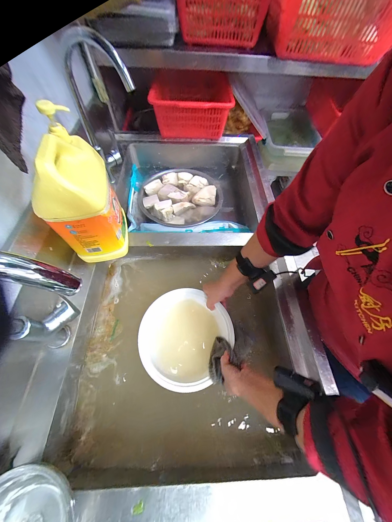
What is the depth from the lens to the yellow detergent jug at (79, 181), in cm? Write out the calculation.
Opposite edges: (36, 101), (100, 262)
True size across the line of sight ~ 41.7 cm
Size in pixels = sqrt((100 - 36)**2 + (262 - 101)**2) = 173 px
Focal length ~ 180 px
Distance from the camera = focal length * true size / size in pixels = 180 * 41.7 / 173 = 43.4 cm
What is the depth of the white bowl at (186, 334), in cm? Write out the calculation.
Opposite edges: (186, 288), (186, 393)
True size across the line of sight ~ 29.8 cm
Size in pixels = 393 - 288 = 105 px
Distance from the camera = focal length * true size / size in pixels = 180 * 29.8 / 105 = 51.1 cm
